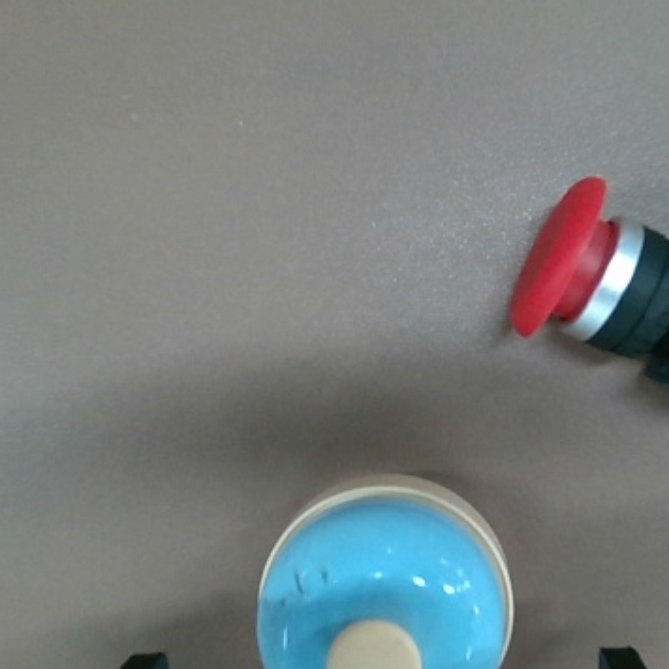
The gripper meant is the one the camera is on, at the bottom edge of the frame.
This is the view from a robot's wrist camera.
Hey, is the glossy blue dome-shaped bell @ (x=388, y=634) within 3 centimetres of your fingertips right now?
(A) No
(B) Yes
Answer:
B
